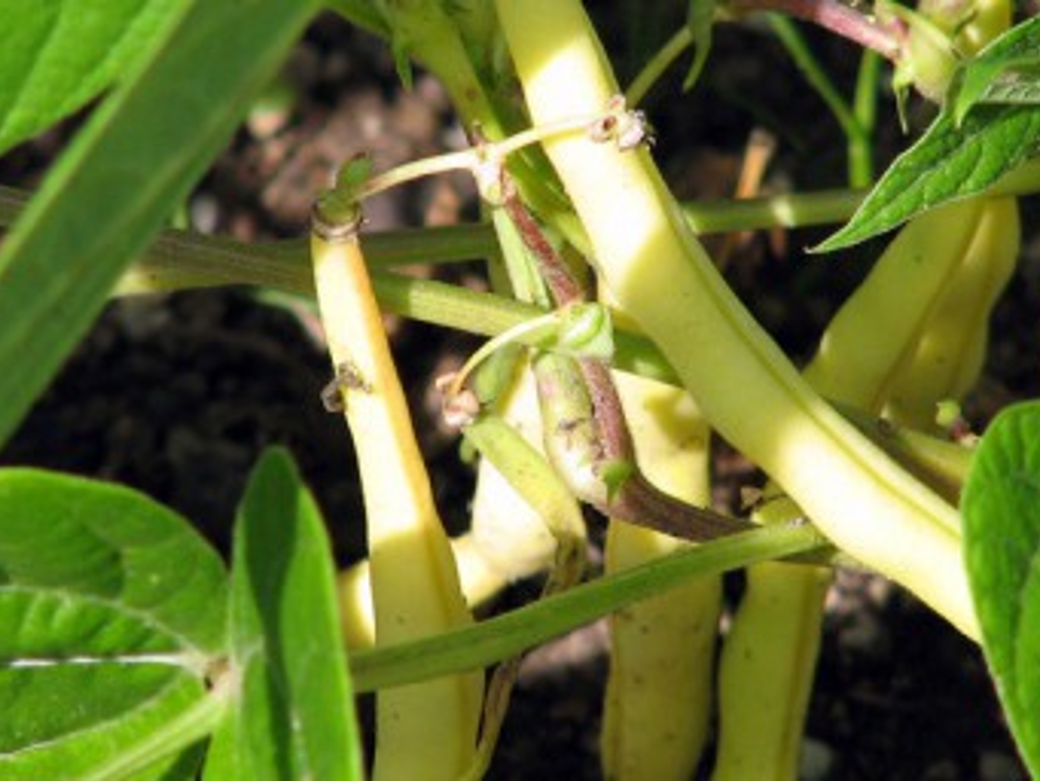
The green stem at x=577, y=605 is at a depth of 32.9 cm.
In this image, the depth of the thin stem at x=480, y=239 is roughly 39.8 cm.
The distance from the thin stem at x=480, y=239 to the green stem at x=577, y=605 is 8.0 cm.
